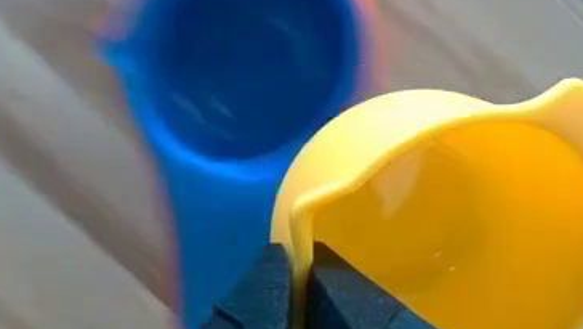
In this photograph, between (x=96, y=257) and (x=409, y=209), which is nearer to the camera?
(x=409, y=209)

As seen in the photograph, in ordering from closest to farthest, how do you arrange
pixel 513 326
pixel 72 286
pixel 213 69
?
1. pixel 513 326
2. pixel 213 69
3. pixel 72 286

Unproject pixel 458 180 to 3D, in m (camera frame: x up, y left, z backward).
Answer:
(-0.004, -0.043, -0.140)

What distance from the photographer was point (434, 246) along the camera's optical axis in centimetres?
14.4

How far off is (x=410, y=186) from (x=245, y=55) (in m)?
0.091

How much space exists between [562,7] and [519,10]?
18 mm

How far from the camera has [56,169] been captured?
0.218 m

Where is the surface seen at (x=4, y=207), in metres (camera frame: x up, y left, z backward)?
(-0.019, 0.127, -0.218)

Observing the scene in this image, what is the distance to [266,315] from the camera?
0.236 ft

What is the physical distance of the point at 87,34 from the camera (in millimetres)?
216

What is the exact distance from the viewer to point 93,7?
21.6cm

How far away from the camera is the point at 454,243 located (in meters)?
0.144

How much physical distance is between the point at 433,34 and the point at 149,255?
15.3 centimetres

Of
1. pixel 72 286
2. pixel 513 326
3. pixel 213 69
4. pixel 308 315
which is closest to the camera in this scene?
pixel 308 315

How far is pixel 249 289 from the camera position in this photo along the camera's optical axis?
8.1 cm

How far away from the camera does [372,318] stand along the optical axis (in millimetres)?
72

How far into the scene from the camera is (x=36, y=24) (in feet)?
0.706

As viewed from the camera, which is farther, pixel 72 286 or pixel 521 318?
pixel 72 286

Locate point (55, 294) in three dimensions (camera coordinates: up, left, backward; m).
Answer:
(-0.058, 0.105, -0.221)

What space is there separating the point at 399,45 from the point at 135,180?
0.126 m

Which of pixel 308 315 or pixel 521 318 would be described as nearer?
pixel 308 315

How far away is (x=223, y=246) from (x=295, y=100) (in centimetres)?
7.1
